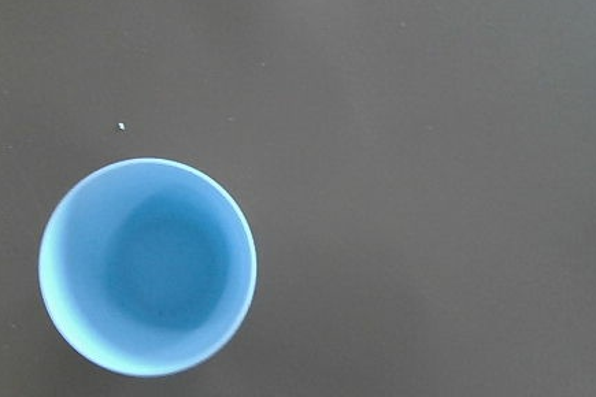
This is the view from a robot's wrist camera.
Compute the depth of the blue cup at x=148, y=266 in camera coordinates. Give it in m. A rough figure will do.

approx. 0.30 m

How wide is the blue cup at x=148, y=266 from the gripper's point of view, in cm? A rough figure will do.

approx. 8 cm

